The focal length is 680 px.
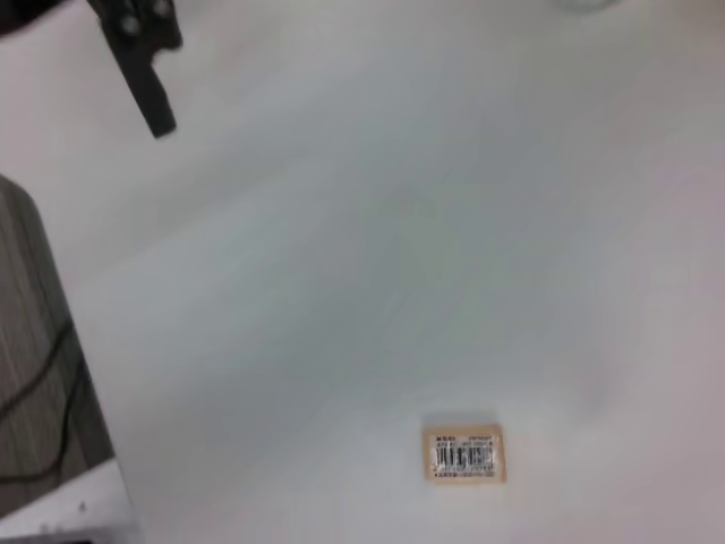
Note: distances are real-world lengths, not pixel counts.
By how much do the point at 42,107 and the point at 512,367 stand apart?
30.9 cm

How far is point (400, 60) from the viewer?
0.355m

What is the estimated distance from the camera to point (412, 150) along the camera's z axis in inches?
13.24

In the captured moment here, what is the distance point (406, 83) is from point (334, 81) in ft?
0.127

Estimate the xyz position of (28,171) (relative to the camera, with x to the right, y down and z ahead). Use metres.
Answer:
(-0.193, -0.058, 0.393)

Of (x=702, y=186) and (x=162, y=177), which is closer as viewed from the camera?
(x=702, y=186)

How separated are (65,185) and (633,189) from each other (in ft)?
0.970

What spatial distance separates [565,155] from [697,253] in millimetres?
71

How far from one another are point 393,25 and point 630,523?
0.261 meters

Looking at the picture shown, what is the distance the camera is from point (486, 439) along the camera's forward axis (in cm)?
28.7

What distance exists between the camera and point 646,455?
270 millimetres

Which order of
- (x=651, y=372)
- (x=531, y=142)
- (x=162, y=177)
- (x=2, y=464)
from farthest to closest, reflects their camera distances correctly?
(x=2, y=464)
(x=162, y=177)
(x=531, y=142)
(x=651, y=372)

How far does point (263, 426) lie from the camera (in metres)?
0.312

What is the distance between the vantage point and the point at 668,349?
27.9 centimetres

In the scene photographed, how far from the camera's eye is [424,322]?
0.308 m

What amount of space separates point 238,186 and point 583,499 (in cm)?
21.9

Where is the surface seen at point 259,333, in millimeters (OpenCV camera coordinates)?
(-52, 29, 326)

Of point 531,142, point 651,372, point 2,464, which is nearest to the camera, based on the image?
point 651,372

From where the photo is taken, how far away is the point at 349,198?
1.103 feet

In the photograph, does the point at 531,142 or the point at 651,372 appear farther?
the point at 531,142

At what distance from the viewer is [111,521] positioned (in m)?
0.316

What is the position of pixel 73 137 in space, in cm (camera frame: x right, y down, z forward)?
(-16.8, -7.7, 39.3)
